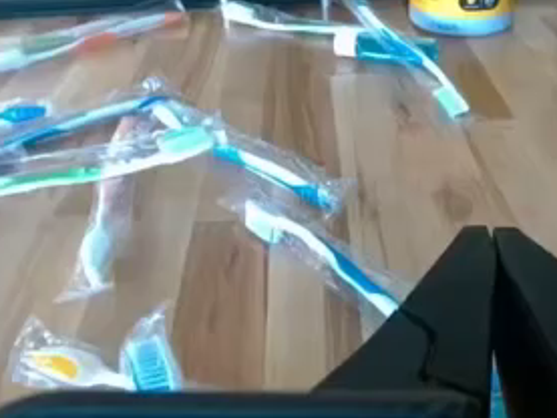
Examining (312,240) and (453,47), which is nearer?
(312,240)

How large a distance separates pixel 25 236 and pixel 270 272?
0.500 feet

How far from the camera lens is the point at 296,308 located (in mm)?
337

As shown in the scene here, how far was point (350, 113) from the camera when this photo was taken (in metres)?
0.488

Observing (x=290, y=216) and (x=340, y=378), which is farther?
(x=290, y=216)

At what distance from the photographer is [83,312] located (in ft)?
1.179

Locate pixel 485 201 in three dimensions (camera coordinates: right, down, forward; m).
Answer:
(0.125, -0.004, 0.382)

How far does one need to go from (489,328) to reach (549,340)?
0.034 ft

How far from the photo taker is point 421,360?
2.53 inches

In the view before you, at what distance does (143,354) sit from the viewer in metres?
0.324

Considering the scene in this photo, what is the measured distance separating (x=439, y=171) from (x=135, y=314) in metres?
0.198

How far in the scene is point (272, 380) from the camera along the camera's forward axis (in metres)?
0.305

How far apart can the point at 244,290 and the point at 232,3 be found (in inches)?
16.52

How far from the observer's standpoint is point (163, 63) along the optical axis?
60.4 centimetres

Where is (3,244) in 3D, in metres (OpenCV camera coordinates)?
(-0.152, 0.018, 0.414)

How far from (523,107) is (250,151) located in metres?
0.206

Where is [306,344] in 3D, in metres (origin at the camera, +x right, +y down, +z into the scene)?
(0.014, 0.063, 0.317)

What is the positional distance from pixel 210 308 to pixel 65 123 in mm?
233

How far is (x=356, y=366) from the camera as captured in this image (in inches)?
2.58

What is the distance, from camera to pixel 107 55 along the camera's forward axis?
635mm

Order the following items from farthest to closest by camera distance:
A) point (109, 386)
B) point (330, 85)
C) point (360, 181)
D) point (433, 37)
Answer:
point (433, 37), point (330, 85), point (360, 181), point (109, 386)

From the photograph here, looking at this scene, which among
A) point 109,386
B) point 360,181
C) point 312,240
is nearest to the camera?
point 109,386

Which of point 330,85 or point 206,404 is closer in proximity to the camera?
point 206,404
